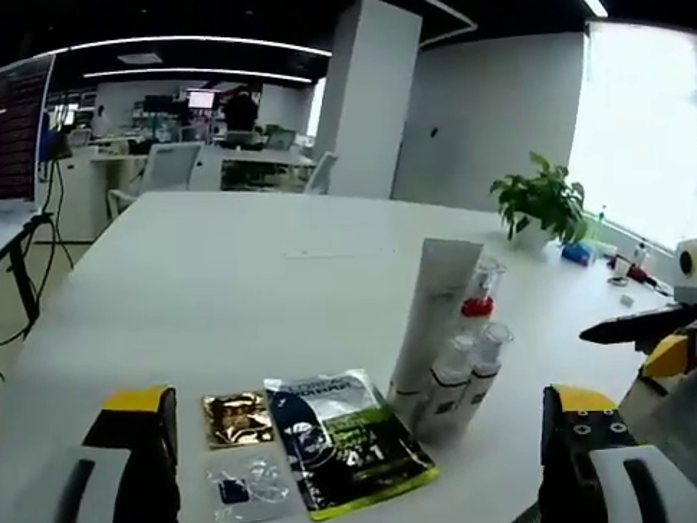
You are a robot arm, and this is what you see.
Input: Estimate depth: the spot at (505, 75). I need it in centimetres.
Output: 249.5cm from the camera.
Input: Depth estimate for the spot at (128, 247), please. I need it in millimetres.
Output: 523mm.
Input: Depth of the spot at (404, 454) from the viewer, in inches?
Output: Maybe 9.2in.
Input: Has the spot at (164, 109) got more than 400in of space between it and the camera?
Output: nope
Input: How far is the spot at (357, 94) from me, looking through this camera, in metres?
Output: Estimated at 2.962m.
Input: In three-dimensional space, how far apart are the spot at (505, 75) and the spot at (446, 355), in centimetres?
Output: Estimated: 345.7cm.
